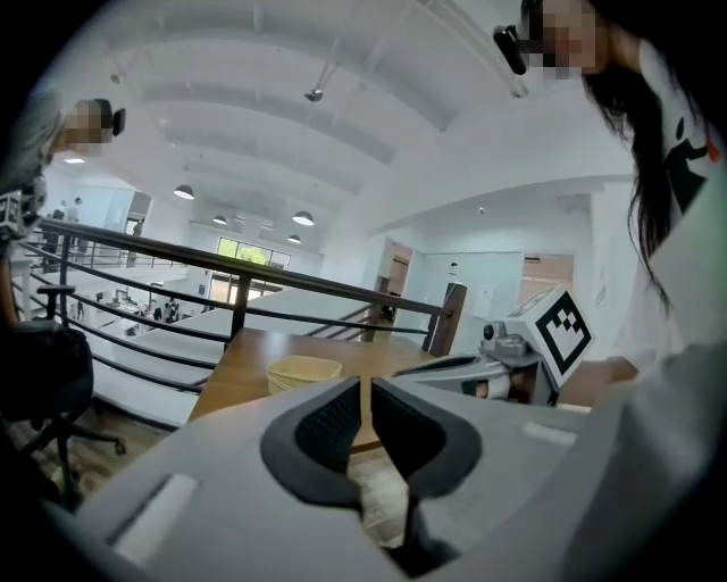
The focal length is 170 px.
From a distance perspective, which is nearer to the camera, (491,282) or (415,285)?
(491,282)

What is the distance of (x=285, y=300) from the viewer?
2.206m

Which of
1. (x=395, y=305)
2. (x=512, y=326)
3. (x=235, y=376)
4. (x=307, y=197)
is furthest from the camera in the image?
(x=307, y=197)

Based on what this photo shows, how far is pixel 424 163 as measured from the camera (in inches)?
83.13

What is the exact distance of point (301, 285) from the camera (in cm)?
85.7

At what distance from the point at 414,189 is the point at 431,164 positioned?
0.433 m

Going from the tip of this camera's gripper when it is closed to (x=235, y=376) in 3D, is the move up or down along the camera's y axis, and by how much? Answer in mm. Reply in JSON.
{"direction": "down", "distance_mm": 162}

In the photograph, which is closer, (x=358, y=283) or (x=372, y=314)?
(x=372, y=314)

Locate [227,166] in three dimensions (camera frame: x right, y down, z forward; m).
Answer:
(-3.490, -3.202, 3.069)

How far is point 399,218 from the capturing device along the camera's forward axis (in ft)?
8.156

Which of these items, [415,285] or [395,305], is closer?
[395,305]

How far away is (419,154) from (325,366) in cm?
313.5

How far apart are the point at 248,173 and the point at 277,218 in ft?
6.070

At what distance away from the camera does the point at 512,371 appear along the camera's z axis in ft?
0.392

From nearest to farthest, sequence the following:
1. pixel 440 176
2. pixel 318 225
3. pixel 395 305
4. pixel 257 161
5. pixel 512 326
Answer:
pixel 512 326
pixel 395 305
pixel 440 176
pixel 257 161
pixel 318 225

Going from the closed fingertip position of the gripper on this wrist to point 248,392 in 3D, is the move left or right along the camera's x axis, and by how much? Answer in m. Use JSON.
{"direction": "left", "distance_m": 0.278}

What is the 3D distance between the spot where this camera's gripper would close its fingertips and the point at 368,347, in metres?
0.805

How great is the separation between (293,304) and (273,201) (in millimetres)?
4313

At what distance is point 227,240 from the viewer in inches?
188.28

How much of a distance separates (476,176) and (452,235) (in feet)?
7.702

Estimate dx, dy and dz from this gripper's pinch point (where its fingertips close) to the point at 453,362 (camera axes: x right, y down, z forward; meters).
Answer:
(0.094, 0.027, 0.067)

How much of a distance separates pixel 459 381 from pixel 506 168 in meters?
1.935

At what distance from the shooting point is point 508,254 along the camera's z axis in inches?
101.46

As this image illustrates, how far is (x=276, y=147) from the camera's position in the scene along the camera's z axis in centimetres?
273.3

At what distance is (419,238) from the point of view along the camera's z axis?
409.6 cm

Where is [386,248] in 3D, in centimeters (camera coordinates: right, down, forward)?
(52.5, -107.5, 409.6)

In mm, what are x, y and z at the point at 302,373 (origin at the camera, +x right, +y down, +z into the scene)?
(-178, 231, 447)
